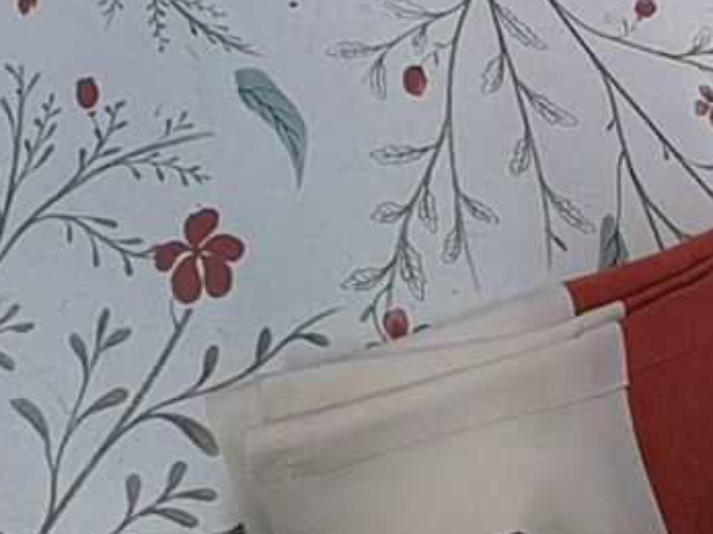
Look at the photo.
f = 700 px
depth from camera for point column 19, row 253
Round it. Don't use digits.
Answer: Fourteen centimetres
How far from the camera would you say point column 124, row 144 is? Round it. Don't use digits.
Answer: Fifteen centimetres
How much distance lies between point column 224, row 411 and point column 19, row 253, point to point? Round it. Don't use digits.
Answer: Six centimetres
